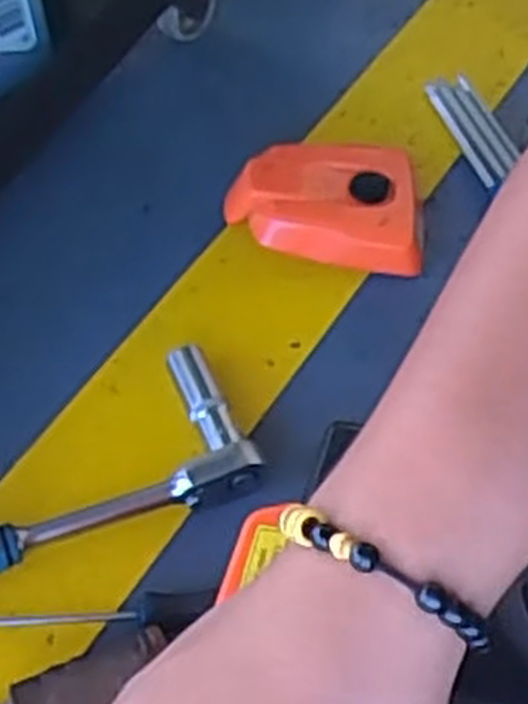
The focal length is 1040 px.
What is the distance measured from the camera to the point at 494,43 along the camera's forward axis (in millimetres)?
838

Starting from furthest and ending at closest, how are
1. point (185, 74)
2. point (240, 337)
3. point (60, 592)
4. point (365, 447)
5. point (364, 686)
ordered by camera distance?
point (185, 74), point (240, 337), point (60, 592), point (365, 447), point (364, 686)

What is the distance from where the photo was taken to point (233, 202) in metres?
0.71

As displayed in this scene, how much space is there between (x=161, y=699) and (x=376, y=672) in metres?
0.06

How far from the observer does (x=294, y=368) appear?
654 millimetres

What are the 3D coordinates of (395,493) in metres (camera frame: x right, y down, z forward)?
(0.033, 0.036, 0.261)

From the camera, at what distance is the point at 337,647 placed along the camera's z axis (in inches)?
9.75

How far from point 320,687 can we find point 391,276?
465 millimetres

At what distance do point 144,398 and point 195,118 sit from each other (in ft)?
0.82

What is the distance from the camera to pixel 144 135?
749 mm

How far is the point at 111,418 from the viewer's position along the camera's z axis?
62.5cm

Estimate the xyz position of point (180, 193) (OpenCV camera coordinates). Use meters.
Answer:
(-0.059, -0.113, 0.748)

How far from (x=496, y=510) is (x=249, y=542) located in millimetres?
250

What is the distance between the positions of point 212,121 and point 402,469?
56.8cm

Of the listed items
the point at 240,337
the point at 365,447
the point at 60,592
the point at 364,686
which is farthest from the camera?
the point at 240,337

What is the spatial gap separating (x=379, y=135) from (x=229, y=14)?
16.2 centimetres

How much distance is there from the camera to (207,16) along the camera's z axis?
811 mm

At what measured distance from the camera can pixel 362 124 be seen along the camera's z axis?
2.548 ft

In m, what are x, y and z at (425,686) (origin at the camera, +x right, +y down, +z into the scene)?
(0.038, 0.080, 0.246)

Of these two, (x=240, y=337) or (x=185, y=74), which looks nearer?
(x=240, y=337)

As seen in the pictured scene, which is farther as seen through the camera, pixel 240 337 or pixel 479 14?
pixel 479 14

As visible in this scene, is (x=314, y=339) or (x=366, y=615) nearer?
(x=366, y=615)

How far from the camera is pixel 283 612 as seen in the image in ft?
0.85
